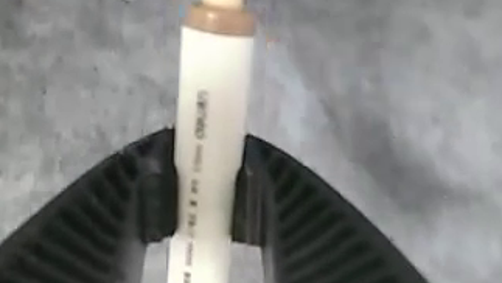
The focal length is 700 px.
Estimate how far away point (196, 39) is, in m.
0.119
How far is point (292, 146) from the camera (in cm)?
18.1
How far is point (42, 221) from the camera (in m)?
0.103
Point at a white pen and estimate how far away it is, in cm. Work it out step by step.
Pixel: (205, 104)
Opposite edges: (176, 170), (237, 174)
Apparent span = √((237 − 176)² + (174 − 170)²) = 61 px
True span ≈ 1.1 cm
Distance from the camera = focal length × true span / apparent span = 700 × 1.1 / 61 = 12.6 cm
